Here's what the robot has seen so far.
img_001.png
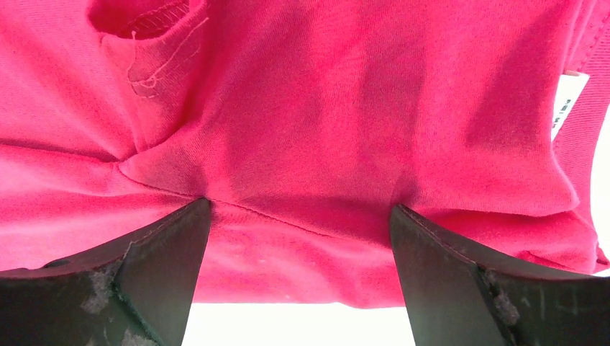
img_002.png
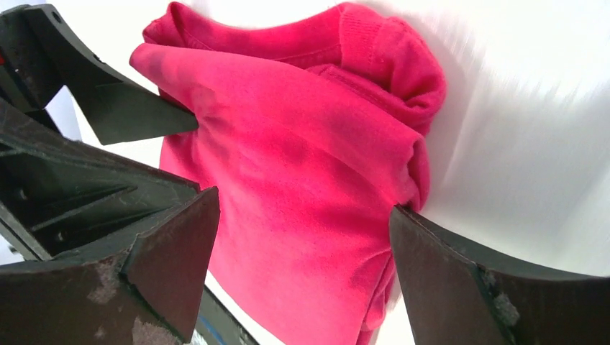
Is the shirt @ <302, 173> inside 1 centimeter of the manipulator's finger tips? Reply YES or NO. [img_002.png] NO
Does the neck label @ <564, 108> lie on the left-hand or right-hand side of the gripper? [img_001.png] I'm going with right.
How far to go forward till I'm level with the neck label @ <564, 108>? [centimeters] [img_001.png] Around 1.2 centimeters forward.
